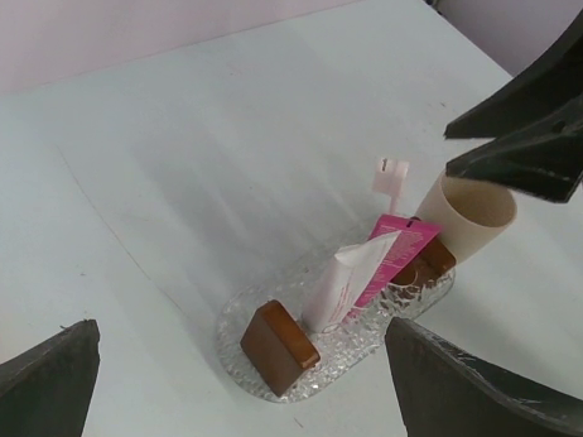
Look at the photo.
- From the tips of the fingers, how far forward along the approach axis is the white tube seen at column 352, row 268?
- To be level with the white tube seen at column 352, row 268, the gripper must still advance 0.127 m.
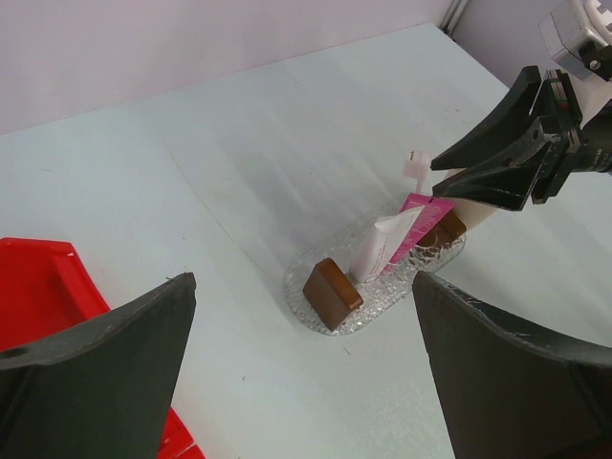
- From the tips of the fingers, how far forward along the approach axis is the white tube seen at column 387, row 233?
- To be level with the white tube seen at column 387, row 233, the gripper must still advance 0.126 m.
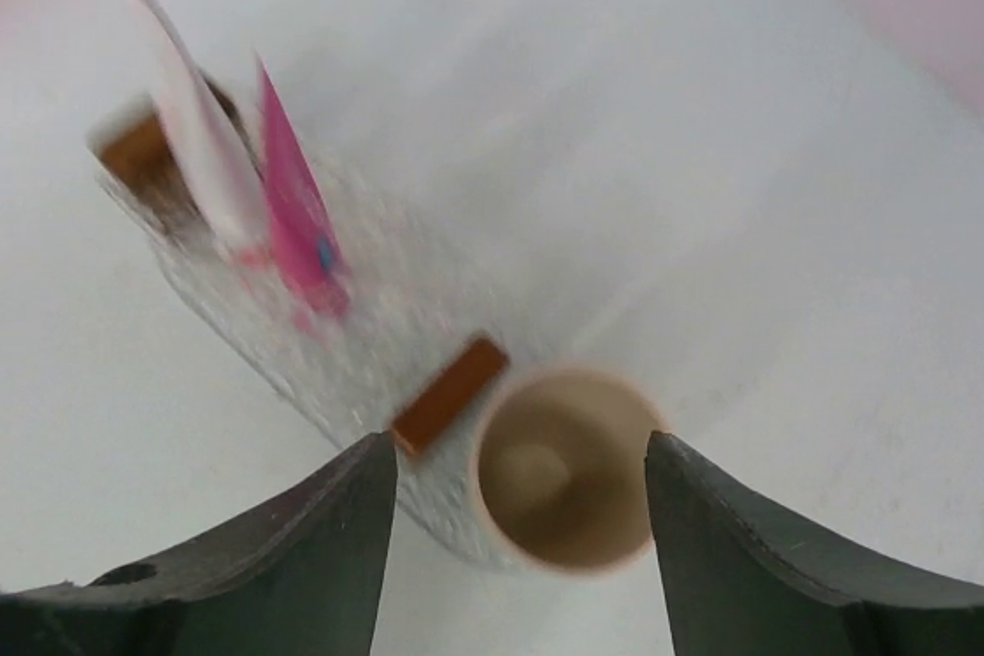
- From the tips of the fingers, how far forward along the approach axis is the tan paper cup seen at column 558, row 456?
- To be level with the tan paper cup seen at column 558, row 456, the gripper must still advance 0.105 m.
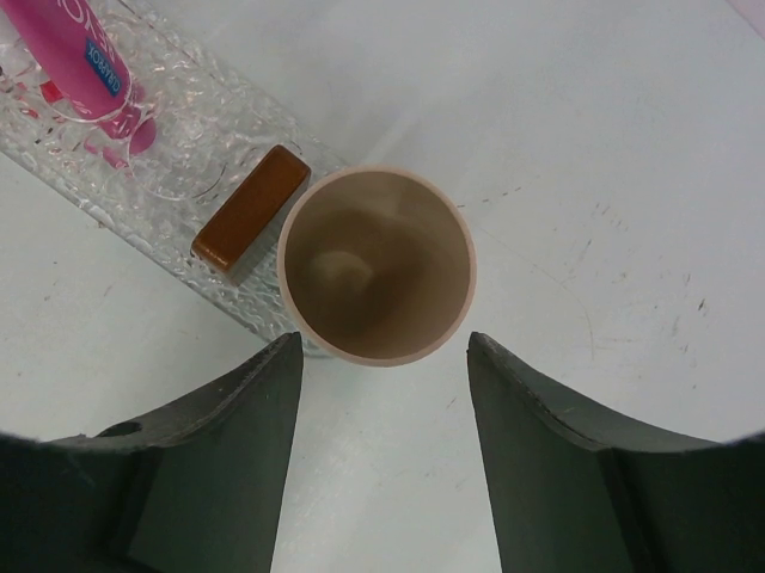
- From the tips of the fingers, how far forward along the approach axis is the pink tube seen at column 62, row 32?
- To be level with the pink tube seen at column 62, row 32, the gripper must still advance 0.084 m.
